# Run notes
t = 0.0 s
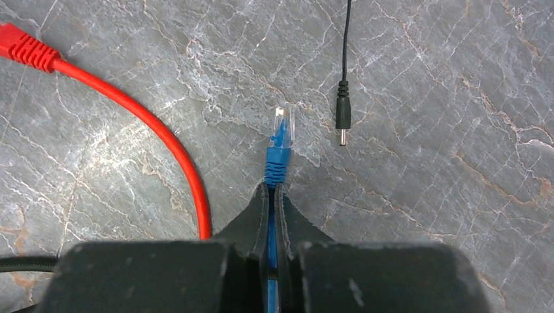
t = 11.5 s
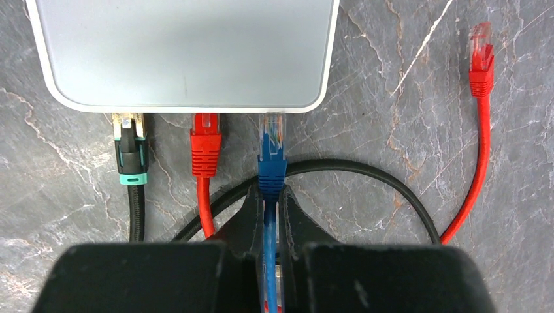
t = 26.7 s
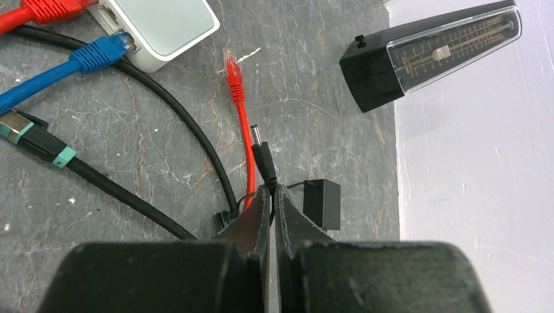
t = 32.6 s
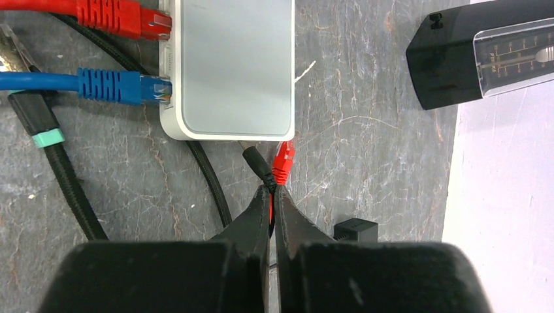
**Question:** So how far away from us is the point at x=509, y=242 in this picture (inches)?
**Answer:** 16.2

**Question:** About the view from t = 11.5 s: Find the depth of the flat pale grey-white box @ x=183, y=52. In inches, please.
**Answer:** 4.0

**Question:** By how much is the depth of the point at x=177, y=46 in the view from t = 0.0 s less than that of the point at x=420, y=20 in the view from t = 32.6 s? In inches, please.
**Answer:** 8.1

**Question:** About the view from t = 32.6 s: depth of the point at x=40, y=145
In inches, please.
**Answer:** 4.2

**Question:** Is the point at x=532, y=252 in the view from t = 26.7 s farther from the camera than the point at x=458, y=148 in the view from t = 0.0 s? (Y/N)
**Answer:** Y

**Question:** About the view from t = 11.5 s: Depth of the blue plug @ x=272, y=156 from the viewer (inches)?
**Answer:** 5.0

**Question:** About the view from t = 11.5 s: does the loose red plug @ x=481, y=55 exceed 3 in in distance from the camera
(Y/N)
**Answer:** Y

